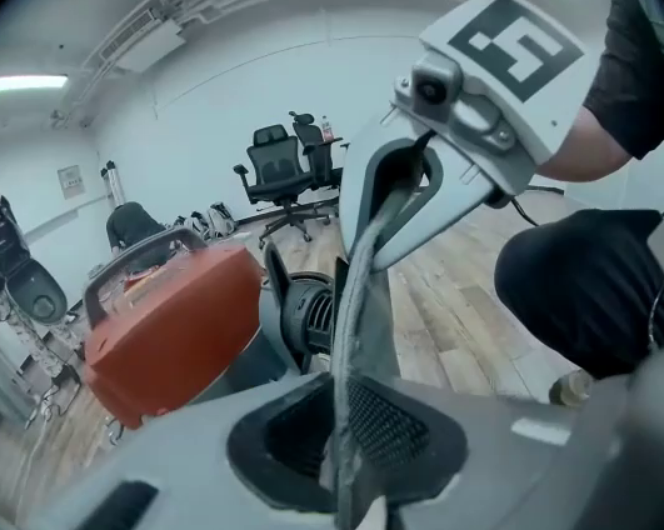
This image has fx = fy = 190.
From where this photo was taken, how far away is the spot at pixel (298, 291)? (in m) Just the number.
0.15

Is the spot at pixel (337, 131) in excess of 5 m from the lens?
No.

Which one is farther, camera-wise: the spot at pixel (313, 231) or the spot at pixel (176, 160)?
spot at pixel (176, 160)

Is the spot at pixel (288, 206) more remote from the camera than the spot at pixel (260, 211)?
No.

